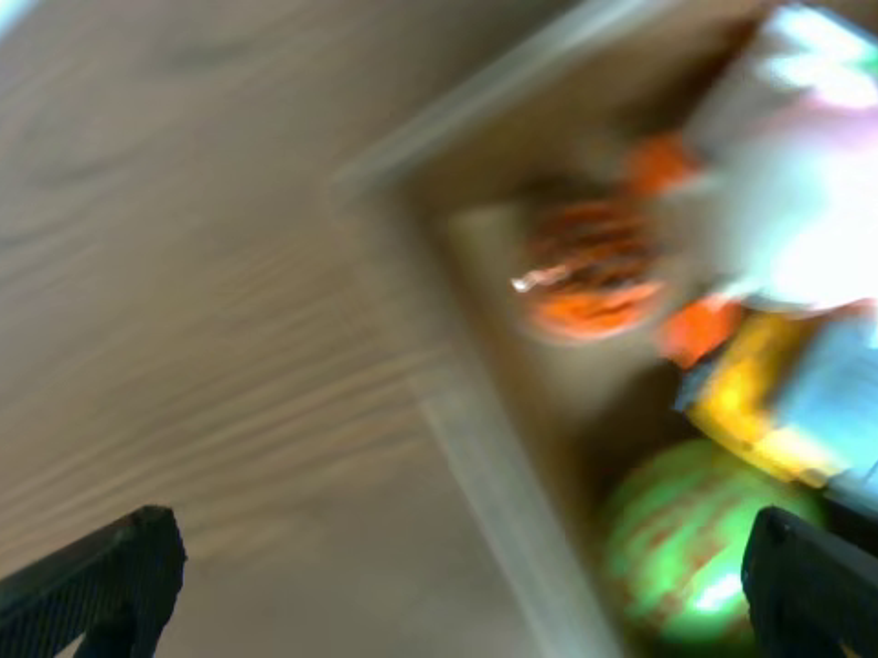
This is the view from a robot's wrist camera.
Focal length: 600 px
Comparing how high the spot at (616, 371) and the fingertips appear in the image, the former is higher.
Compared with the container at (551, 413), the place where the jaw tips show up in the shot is lower.
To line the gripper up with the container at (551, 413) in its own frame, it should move 4.4 cm to the right and 7.9 cm down.
